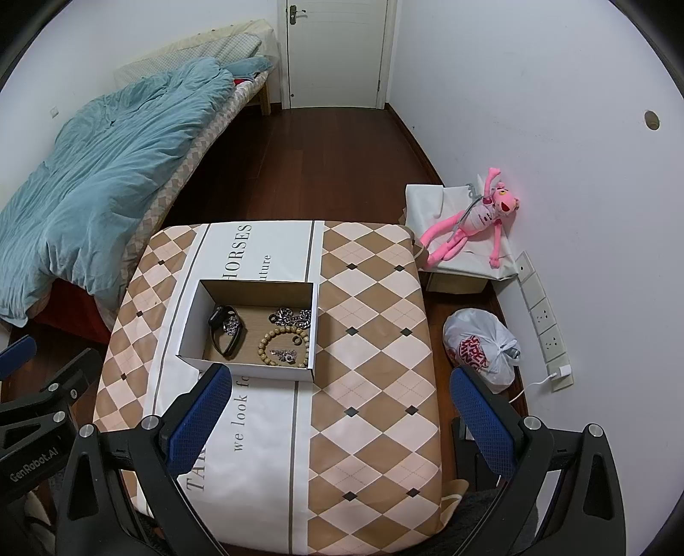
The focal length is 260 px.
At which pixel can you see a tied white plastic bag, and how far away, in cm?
(483, 350), 63.0 cm

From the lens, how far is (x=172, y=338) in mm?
365

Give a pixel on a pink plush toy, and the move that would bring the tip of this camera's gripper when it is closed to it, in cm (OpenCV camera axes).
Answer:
(470,223), offset (44.1, -26.5, 66.6)

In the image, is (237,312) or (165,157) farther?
(165,157)

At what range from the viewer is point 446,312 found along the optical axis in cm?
91.3

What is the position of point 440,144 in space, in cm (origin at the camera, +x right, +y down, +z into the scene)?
(53.0, -77.1, 116.3)

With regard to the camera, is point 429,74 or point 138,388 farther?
point 429,74

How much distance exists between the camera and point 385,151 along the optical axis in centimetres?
153.8

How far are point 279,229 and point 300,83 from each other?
2086mm

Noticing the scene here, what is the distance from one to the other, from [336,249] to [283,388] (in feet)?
0.846

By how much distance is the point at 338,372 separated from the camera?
0.356 meters

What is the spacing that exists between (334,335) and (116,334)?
1.344 feet

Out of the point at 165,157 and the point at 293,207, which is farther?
the point at 293,207

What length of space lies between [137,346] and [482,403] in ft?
1.597

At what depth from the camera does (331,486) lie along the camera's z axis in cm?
27.0

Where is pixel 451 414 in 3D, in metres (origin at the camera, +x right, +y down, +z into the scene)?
(0.358, 0.396, 0.724)

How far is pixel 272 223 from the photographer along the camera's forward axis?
1.654ft

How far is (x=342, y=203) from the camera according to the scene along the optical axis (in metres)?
1.221

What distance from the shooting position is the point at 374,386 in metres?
0.345
